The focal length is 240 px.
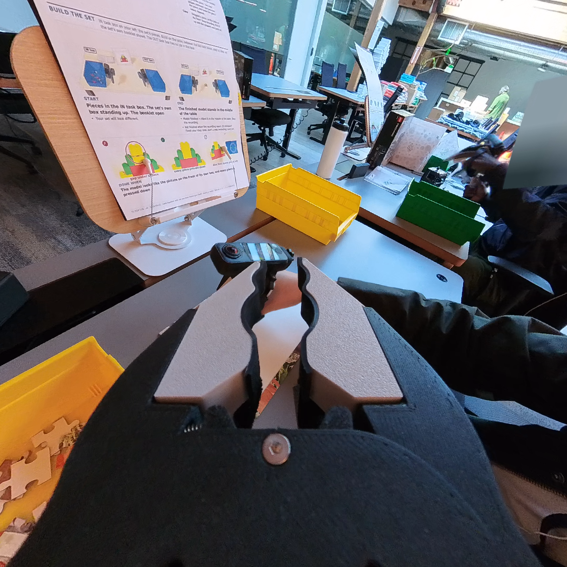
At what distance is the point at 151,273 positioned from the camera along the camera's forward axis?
19.26 inches

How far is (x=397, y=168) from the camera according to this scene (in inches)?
57.59

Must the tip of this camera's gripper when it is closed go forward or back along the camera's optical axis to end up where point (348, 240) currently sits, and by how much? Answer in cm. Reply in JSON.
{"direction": "forward", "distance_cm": 61.8}

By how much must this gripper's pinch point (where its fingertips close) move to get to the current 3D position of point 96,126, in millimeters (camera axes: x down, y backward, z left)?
(-194, -162, 247)

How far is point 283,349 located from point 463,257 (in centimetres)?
77.6

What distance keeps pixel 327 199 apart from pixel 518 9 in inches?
281.17

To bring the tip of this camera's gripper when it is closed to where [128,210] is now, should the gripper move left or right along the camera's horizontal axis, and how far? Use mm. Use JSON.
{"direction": "left", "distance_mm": 237}

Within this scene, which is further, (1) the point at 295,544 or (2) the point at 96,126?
(2) the point at 96,126

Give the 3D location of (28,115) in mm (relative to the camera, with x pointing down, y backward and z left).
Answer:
(-1725, -2436, 2608)

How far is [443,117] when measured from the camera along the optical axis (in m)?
3.67

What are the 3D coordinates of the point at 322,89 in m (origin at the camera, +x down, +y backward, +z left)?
(-3.062, -3.763, -0.624)

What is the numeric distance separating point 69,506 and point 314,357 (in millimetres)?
62

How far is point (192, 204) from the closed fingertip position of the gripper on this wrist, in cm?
37.4

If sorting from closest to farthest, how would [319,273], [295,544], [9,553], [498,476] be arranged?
1. [295,544]
2. [319,273]
3. [9,553]
4. [498,476]

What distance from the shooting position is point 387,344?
7.9cm

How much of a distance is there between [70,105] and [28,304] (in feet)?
1.02

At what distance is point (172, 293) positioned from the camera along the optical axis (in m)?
0.47

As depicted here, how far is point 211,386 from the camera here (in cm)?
6.7

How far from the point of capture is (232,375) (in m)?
0.07

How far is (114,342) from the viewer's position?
38.0 centimetres

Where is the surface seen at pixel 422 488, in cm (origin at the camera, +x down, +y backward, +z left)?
(3.8, -4.5, -2.6)

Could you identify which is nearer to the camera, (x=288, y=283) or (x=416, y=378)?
(x=416, y=378)

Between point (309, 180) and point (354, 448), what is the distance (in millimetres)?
882

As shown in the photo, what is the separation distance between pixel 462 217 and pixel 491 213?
590 millimetres

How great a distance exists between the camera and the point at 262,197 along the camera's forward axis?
0.74m

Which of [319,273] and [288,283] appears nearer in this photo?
[319,273]

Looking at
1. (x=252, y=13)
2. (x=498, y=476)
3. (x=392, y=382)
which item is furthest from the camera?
(x=252, y=13)
